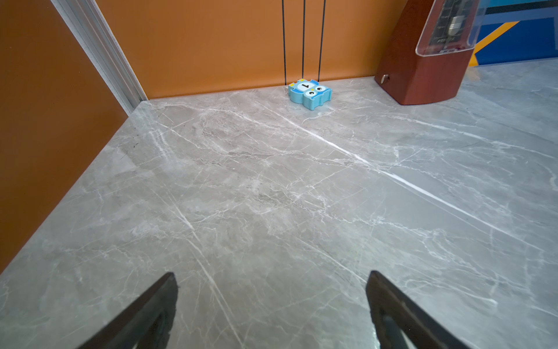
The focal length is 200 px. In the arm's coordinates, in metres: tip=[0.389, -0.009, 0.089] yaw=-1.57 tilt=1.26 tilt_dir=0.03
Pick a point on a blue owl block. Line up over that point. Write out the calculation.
Blue owl block: pixel (309, 92)
Going straight down, the gripper lands at: (280, 316)
Gap right in the picture ≈ 0.057 m
Gap up in the picture ≈ 0.289 m
Picture right, in the arm's axes = (cos(yaw), sin(yaw)) = (cos(-1.57), sin(-1.57)) = (0.001, -1.000)
Picture up, in the arm's axes = (-sin(yaw), cos(yaw)) = (1.000, 0.001)
Move = gap right · picture right + gap up · picture up = 0.057 · (0.001, -1.000) + 0.289 · (1.000, 0.001) = (0.289, -0.057) m
Goal = tip + move = (0.389, -0.009) + (0.289, -0.057) = (0.678, -0.066) m
Length of the move = √(0.289² + (-0.057)²) = 0.295 m
Lined up already (within 0.02 m)? 0.295 ≥ 0.02, so no
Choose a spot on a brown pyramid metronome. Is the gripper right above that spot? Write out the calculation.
Brown pyramid metronome: pixel (423, 60)
Going straight down, the gripper lands at: (280, 316)
Gap right in the picture ≈ 0.210 m
Gap up in the picture ≈ 0.263 m
Picture right, in the arm's axes = (cos(yaw), sin(yaw)) = (cos(-1.57), sin(-1.57)) = (0.001, -1.000)
Picture up, in the arm's axes = (-sin(yaw), cos(yaw)) = (1.000, 0.001)
Move = gap right · picture right + gap up · picture up = 0.210 · (0.001, -1.000) + 0.263 · (1.000, 0.001) = (0.263, -0.210) m
Goal = tip + move = (0.389, -0.009) + (0.263, -0.210) = (0.652, -0.219) m
Length of the move = √(0.263² + (-0.210)²) = 0.337 m
Lined up (within 0.02 m)? 0.337 ≥ 0.02, so no
